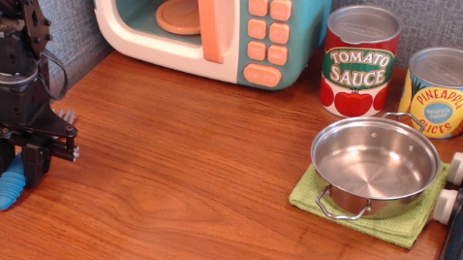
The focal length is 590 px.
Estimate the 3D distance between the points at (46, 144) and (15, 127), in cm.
2.8
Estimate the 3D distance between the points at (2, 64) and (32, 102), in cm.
4.3
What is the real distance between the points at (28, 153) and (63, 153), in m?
0.027
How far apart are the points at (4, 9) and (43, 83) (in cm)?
9.5
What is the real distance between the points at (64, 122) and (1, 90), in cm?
5.3
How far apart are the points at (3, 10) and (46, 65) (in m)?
0.083
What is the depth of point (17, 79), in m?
0.430
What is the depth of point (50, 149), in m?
0.481
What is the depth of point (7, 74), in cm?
43.2
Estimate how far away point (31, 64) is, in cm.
44.5
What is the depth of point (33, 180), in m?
0.498
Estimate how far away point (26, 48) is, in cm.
42.9
